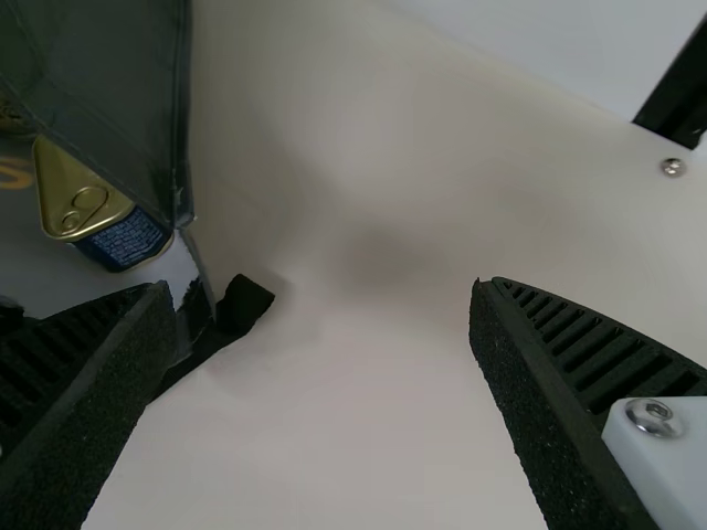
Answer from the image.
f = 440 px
Estimate the real-world distance between the spot at pixel (567, 510) and the spot at pixel (325, 288). (Unit: mm) Leave out the unit.
208

I'd like the distance from the camera to the spot at pixel (325, 288). (Unit: mm) Leave out the unit.
265

distance from the spot at pixel (524, 54) to the spot at pixel (351, 73)? (Unit: mm) Leave out the unit.
123

Please compare the spot at pixel (497, 507) and the spot at pixel (465, 156) and say which is nearer to the camera.
spot at pixel (497, 507)

Depth check: is the spot at pixel (498, 80) in front of the spot at pixel (567, 510) from the camera's point of view? Answer yes or no.
No

Would you say the spot at pixel (524, 54) lies more than 200 millimetres from where the camera is? Answer yes or no.
Yes

The spot at pixel (351, 73) — depth? (Unit: mm) Leave out the unit.
327

